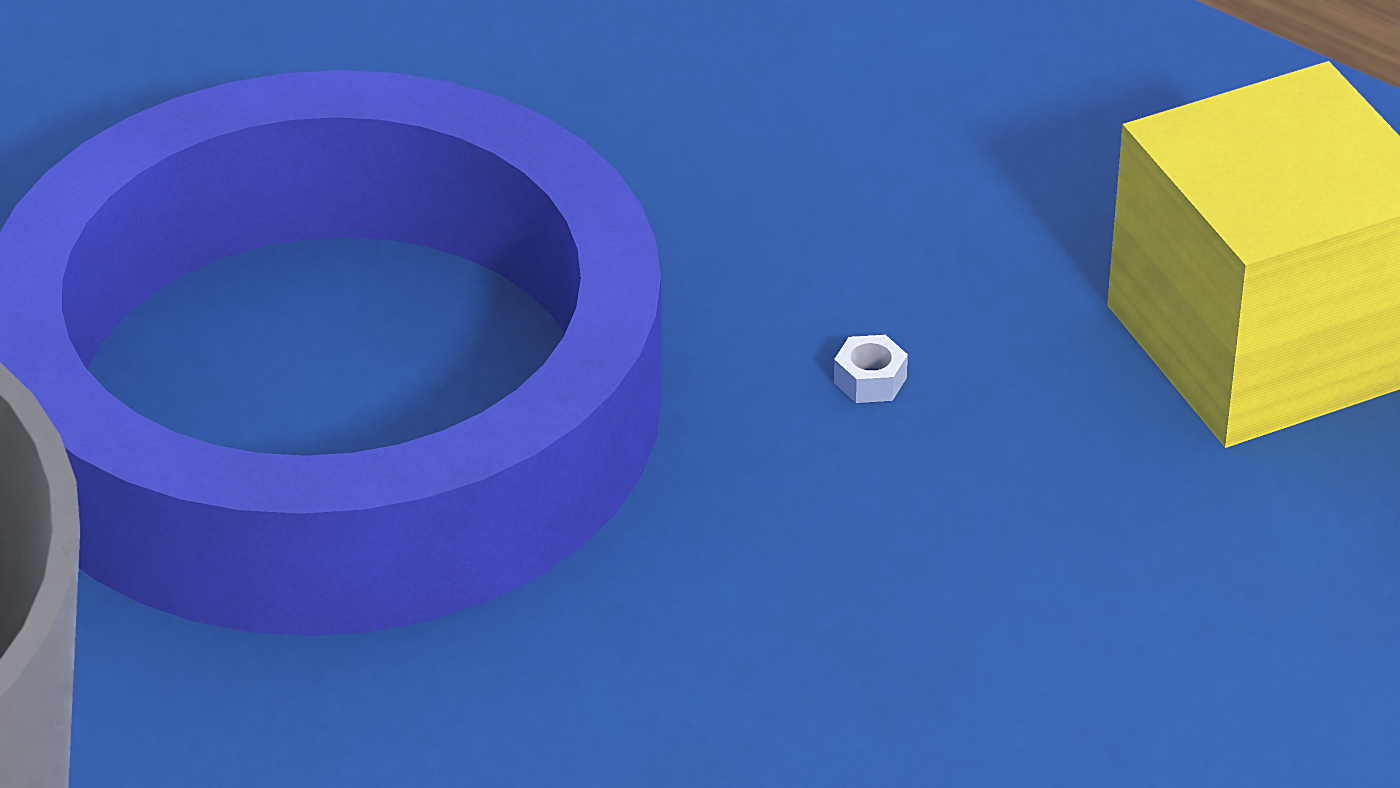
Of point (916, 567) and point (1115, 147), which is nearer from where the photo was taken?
point (916, 567)

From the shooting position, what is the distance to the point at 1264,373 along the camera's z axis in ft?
2.098

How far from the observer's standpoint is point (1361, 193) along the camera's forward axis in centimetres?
63.4

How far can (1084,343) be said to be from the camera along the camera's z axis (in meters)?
0.664

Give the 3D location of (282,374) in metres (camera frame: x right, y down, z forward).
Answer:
(-0.063, -0.003, 0.658)

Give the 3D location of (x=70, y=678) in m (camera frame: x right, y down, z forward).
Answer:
(-0.071, 0.032, 0.488)

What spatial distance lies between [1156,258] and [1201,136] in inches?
0.77

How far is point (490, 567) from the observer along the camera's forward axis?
61.8 centimetres

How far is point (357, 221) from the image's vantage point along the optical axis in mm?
680

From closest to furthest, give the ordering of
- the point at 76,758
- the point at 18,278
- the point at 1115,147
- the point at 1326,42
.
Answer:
the point at 76,758 < the point at 18,278 < the point at 1115,147 < the point at 1326,42

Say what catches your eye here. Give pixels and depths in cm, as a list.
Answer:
- block (1263, 251): 62.5 cm

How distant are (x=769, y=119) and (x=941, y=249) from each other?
42mm

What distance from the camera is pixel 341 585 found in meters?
0.611

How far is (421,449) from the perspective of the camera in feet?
2.003

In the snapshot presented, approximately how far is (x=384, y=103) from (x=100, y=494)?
0.293ft

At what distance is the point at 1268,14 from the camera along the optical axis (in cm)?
121.7

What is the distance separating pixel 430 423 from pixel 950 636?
0.289ft

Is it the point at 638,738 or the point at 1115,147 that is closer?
the point at 638,738
